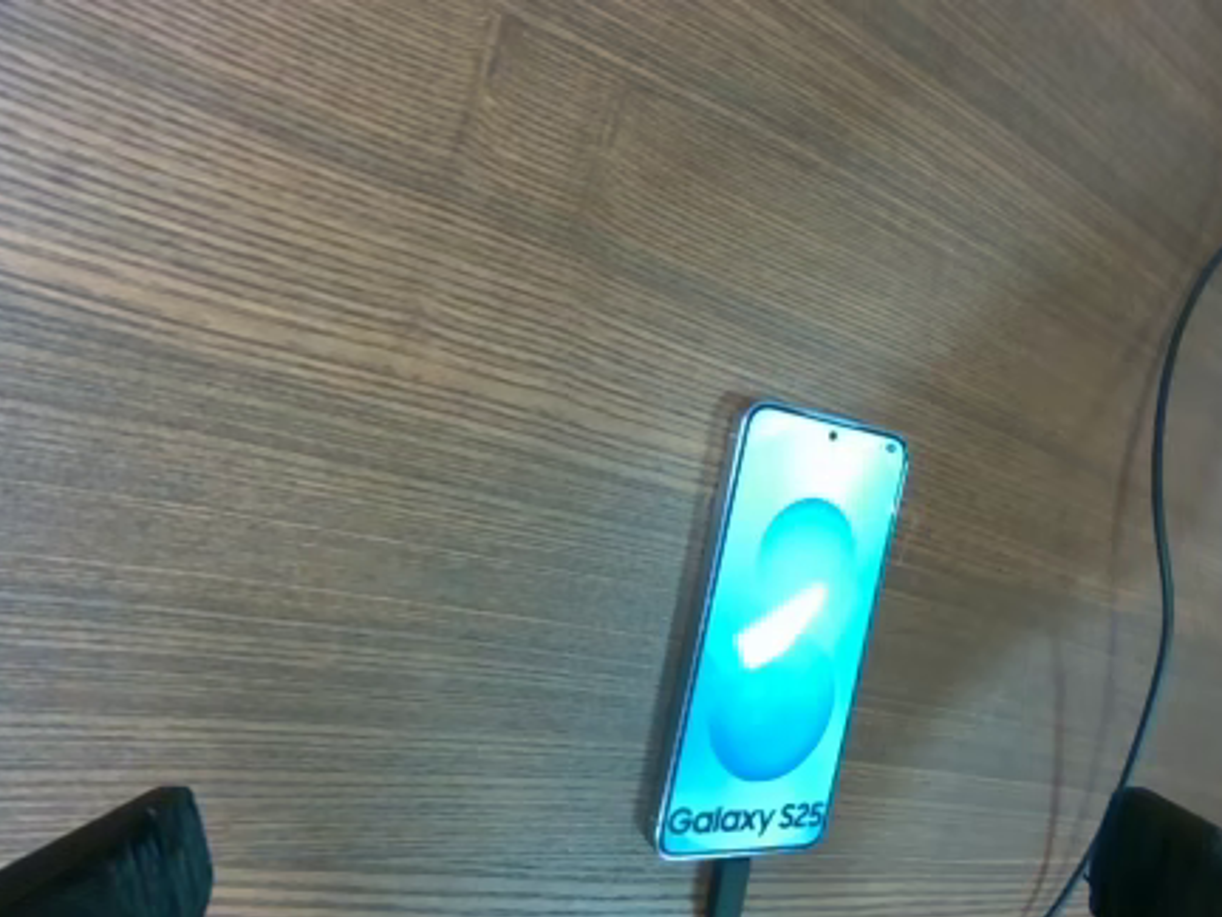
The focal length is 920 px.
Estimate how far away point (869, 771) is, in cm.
33.9
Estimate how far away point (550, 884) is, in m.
0.274
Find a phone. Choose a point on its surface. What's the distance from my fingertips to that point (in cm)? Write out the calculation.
Where the fingertips would meet: pixel (651, 835), depth ≈ 9.5 cm
Phone: pixel (813, 485), depth ≈ 29.1 cm
Ahead = object depth − fingertip depth = 29.1 − 9.5 = 19.6 cm
Right of the fingertips ≈ 4.9 cm
Down from the fingertips ≈ -4.2 cm
Straight-line distance = √(ahead² + right² + down²) = √(19.6² + 4.9² + (-4.2)²) = 20.6 cm
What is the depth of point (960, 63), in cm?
30.7
